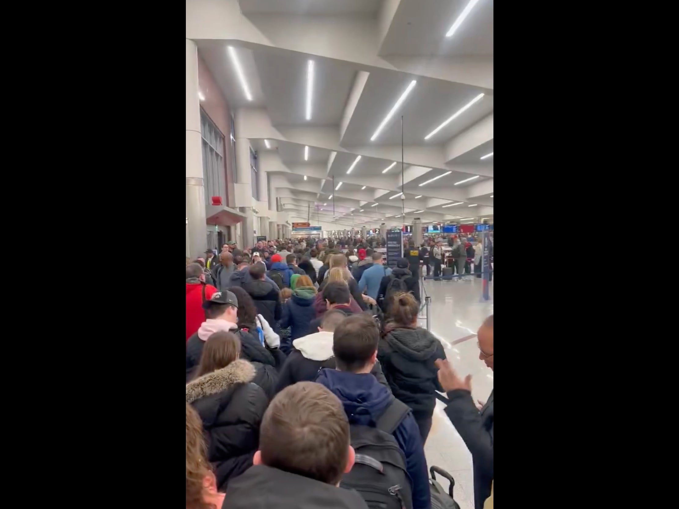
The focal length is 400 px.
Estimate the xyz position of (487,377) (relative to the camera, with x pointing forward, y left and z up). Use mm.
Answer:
(4211, -1571, -1309)

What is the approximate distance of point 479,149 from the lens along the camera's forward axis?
14.5 metres

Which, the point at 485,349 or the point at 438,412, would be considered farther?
the point at 438,412

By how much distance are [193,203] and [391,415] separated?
6490mm

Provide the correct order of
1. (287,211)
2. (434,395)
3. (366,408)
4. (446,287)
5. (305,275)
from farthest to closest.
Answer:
(287,211) → (446,287) → (305,275) → (434,395) → (366,408)

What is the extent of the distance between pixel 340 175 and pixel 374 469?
24.3 metres

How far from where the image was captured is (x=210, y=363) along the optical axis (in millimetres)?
1702

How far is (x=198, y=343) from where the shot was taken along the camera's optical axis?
2217 mm

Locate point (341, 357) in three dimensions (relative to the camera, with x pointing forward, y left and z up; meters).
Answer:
(1.64, -0.01, -0.43)

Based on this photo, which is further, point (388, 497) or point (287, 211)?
point (287, 211)

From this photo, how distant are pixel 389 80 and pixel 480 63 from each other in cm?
211

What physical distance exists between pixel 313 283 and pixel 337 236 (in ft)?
114

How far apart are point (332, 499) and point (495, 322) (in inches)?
24.0

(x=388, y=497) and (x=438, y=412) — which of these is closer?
(x=388, y=497)

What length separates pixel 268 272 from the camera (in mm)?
5586

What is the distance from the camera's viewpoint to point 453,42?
7070 millimetres

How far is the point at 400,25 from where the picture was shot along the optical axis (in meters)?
6.53

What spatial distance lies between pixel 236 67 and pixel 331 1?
476 centimetres

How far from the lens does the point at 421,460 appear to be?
1.46 m

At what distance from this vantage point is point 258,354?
7.80 feet

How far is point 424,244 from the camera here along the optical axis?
17109 millimetres

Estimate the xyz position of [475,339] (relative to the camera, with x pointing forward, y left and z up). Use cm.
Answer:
(689, -237, -148)

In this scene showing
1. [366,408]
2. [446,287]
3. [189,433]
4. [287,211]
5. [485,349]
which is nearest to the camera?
[189,433]
